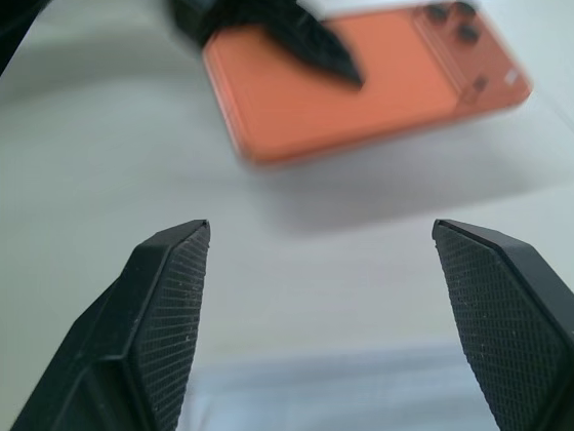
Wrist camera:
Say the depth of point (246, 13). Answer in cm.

20.2 cm

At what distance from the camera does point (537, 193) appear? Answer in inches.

9.6 in

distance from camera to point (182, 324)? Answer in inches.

3.1 in

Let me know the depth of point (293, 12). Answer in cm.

20.0 cm

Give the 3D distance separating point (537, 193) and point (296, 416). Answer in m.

0.198 m

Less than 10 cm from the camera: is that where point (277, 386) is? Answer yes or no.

no

